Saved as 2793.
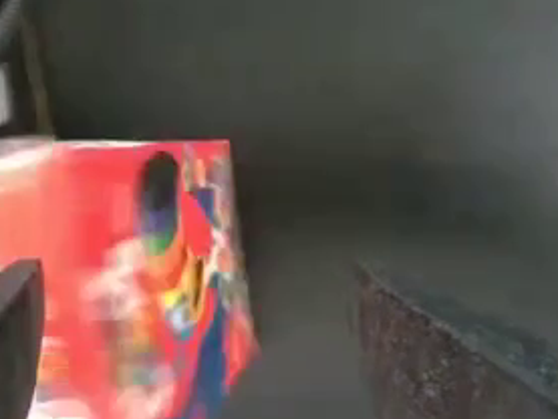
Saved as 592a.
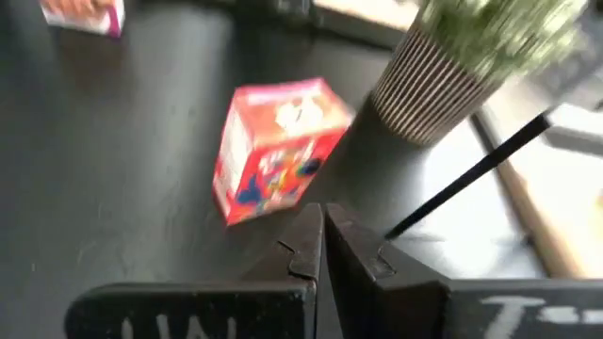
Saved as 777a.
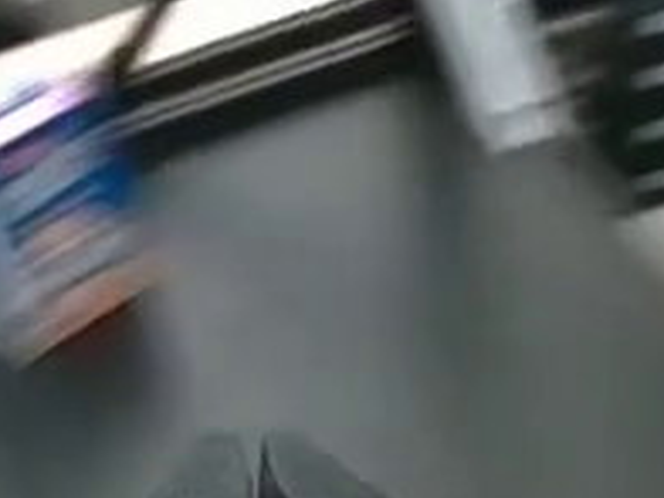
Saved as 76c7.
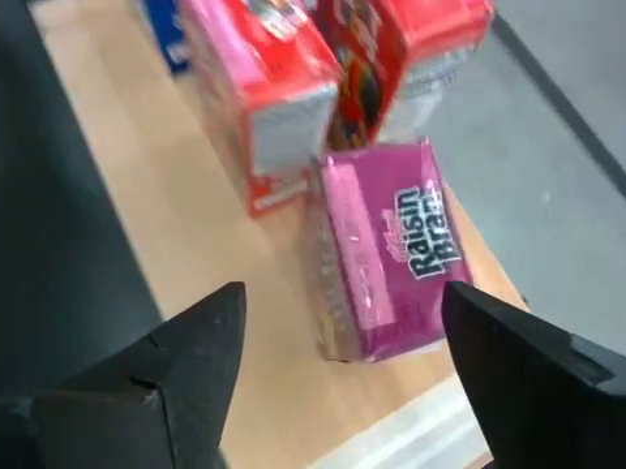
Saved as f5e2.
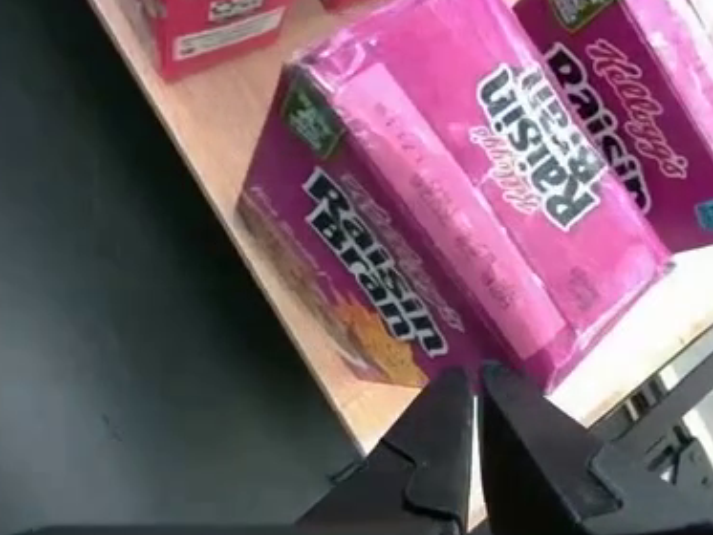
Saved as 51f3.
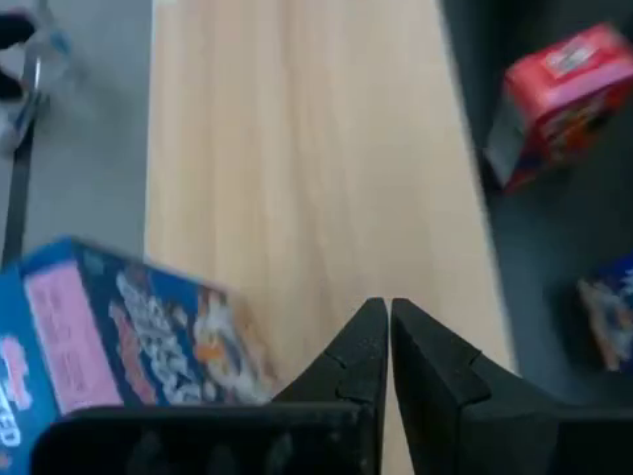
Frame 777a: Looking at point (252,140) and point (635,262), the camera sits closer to point (635,262).
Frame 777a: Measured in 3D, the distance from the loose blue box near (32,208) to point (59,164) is 2.4 cm.
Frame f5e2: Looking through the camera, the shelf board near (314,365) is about 21.6 cm away.
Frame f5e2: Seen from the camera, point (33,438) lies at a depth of 31.9 cm.
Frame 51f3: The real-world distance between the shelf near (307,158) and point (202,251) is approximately 8.1 cm.
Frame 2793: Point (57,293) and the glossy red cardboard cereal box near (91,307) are 0.7 cm apart.
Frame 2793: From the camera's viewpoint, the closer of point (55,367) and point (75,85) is point (55,367).
